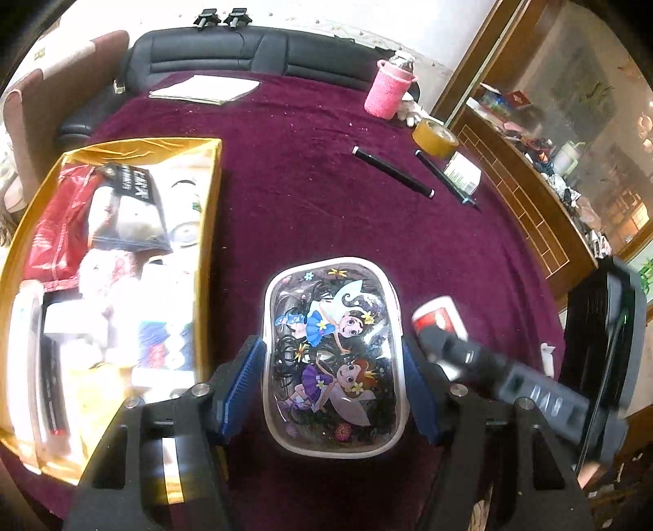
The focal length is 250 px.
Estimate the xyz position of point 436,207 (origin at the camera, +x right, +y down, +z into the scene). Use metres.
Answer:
(0.172, -0.109, 0.360)

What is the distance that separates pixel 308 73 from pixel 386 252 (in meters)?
1.38

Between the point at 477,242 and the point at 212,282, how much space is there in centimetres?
38.0

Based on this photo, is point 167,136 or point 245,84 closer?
point 167,136

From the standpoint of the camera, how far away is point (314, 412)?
0.319 feet

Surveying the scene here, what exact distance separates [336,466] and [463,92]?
191.1 centimetres

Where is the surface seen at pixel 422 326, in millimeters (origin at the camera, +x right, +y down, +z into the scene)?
(64, 34, 158)

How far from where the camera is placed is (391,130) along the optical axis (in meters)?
0.48

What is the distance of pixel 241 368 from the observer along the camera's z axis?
0.09 meters

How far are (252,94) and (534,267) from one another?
0.69 metres

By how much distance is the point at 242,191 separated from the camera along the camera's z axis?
255 millimetres

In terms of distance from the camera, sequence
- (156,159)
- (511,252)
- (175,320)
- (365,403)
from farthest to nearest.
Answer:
(511,252), (156,159), (175,320), (365,403)

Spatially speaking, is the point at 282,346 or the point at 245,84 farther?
the point at 245,84

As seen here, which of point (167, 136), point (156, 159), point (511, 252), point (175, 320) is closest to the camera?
point (175, 320)

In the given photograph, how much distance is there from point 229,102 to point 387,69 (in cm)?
34.7

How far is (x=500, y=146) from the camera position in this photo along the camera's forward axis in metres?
0.88

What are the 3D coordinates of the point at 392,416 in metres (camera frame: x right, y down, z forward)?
(0.028, 0.060, 0.093)

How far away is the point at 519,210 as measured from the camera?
838mm

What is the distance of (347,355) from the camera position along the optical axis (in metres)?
0.10

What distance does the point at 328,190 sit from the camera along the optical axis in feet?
0.97

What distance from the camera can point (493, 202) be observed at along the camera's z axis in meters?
0.47

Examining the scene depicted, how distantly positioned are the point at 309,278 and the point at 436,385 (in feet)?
0.24

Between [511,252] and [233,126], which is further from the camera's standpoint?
[511,252]
